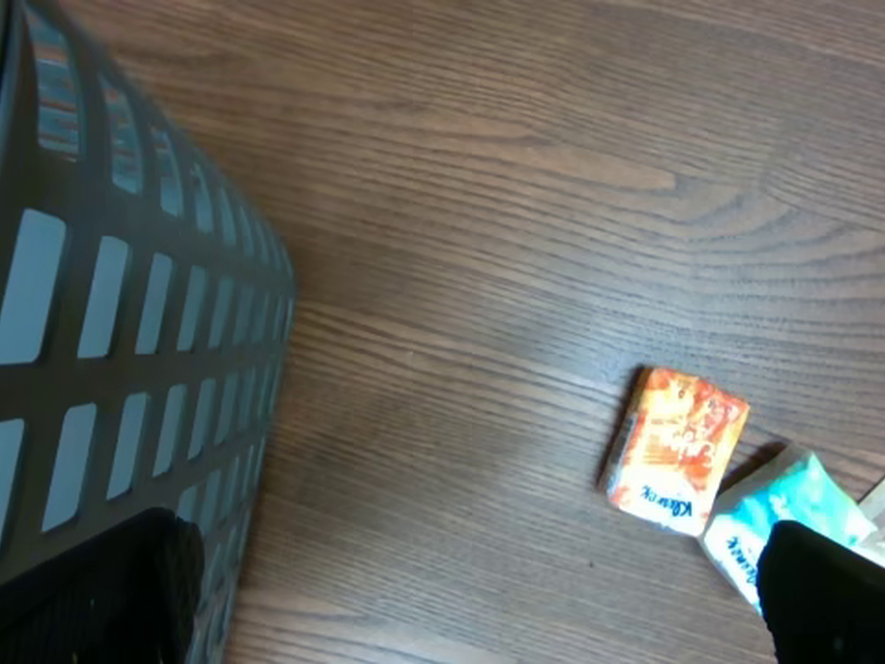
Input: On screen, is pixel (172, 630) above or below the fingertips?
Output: below
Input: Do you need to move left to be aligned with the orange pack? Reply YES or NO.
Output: NO
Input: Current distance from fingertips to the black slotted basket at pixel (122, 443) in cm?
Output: 10.0 centimetres
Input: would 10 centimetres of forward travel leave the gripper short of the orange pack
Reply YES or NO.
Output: YES
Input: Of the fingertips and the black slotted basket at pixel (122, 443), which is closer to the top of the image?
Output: the black slotted basket at pixel (122, 443)
